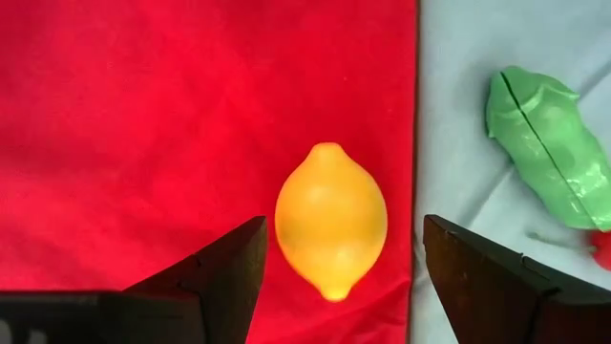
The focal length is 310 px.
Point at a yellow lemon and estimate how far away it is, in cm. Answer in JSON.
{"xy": [332, 220], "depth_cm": 10.5}
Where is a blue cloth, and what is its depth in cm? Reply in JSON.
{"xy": [458, 57], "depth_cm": 14.4}
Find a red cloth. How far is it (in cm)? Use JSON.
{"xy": [143, 114], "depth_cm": 12.4}
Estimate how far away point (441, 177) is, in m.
0.14
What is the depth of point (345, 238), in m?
0.11
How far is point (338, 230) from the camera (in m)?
0.10
